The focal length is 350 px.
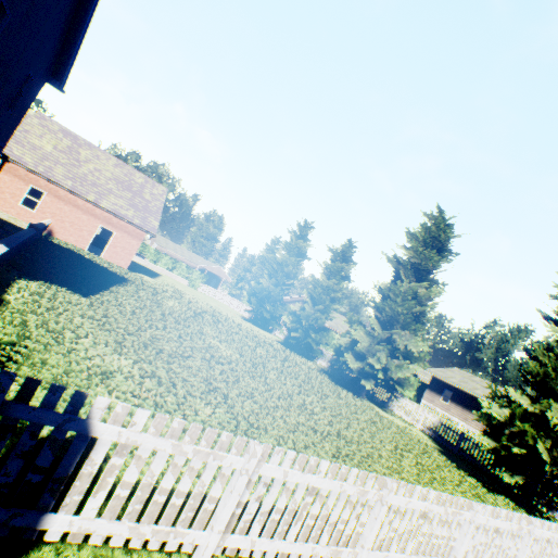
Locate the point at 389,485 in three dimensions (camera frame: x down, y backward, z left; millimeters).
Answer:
(2830, -5111, -1505)

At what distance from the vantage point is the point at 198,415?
7.22 m

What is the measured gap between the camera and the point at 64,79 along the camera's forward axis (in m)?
14.0

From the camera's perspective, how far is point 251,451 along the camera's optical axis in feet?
12.5

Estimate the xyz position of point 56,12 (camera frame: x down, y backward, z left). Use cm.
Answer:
(-884, -1053, 737)

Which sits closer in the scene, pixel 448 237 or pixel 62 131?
pixel 448 237

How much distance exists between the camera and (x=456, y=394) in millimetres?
42973

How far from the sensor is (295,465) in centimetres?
427

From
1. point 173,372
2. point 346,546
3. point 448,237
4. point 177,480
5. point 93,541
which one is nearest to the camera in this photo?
point 93,541

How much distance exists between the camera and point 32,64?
36.5 feet

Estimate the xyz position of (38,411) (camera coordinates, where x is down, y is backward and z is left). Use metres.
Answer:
(1.04, -2.74, 1.90)

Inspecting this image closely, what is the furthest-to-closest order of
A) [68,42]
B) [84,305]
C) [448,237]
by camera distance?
[448,237]
[68,42]
[84,305]

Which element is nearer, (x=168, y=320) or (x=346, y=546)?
(x=346, y=546)

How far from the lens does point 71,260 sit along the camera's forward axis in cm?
1752

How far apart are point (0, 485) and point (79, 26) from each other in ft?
52.5

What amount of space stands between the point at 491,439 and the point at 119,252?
82.1 feet

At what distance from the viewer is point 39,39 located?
10480mm

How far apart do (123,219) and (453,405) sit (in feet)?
135

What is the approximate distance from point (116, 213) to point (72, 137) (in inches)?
316

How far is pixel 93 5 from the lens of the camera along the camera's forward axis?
11828 mm

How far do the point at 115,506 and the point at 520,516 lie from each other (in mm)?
7974

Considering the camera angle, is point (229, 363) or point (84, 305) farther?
point (229, 363)

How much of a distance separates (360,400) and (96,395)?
62.3 ft
